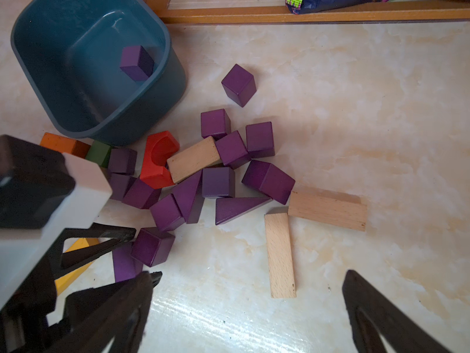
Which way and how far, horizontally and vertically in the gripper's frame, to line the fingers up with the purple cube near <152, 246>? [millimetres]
left: 100 millimetres, down: 73 millimetres

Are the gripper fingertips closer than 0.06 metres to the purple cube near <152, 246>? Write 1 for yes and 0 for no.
0

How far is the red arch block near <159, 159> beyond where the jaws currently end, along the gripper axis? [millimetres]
159 millimetres

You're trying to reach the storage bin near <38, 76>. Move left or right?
left

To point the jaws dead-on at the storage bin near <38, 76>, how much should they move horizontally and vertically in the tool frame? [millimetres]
left: 270 millimetres, up: 75 millimetres

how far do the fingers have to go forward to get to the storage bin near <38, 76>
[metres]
0.214 metres

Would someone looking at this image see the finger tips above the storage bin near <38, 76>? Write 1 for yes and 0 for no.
0

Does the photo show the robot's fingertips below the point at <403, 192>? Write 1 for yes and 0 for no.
1

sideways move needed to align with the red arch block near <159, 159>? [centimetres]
left: 10.7 centimetres

